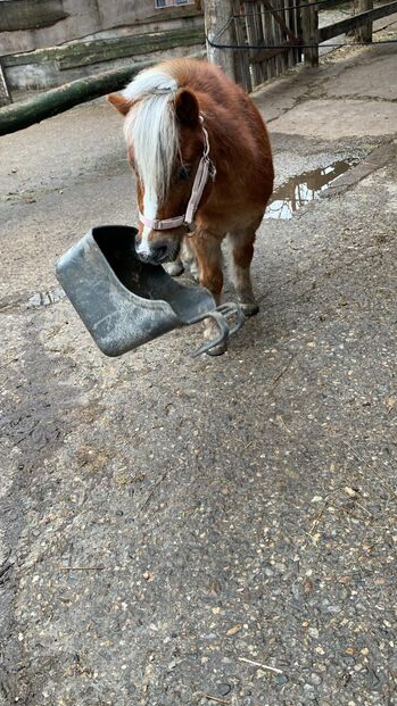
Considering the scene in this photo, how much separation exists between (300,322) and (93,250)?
4.21 feet

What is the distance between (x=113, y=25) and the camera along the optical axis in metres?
8.50

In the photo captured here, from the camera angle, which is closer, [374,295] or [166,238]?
[166,238]

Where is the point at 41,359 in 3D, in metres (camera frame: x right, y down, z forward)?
(-0.87, 0.04, 3.19)

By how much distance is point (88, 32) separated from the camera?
8441 millimetres

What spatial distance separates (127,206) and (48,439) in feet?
9.76

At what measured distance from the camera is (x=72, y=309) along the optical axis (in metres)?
3.63

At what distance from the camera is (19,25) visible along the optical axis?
806cm

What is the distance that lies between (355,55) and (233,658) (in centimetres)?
936

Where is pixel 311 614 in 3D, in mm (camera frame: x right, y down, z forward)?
(346, 805, 1769)

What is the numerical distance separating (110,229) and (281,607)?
1774 mm

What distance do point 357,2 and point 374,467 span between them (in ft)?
35.0

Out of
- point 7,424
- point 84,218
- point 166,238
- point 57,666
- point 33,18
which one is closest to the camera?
point 57,666

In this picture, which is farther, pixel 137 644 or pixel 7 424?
pixel 7 424

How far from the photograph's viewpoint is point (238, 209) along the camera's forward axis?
9.08ft

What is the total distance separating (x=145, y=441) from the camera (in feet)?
8.28

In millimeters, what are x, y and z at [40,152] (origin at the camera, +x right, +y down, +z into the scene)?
(-1975, -2500, 7184)

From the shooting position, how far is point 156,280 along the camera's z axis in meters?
2.84

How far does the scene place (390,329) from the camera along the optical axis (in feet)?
9.63

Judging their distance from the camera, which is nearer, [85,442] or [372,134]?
[85,442]

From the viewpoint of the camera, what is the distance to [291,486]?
2.19 metres

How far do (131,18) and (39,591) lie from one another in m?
8.76

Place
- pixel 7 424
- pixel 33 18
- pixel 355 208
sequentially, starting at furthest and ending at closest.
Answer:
pixel 33 18
pixel 355 208
pixel 7 424
